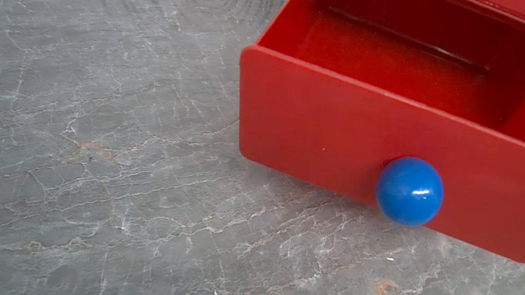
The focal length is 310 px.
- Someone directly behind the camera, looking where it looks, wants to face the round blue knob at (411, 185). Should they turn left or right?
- right
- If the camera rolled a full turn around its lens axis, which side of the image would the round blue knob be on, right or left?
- right
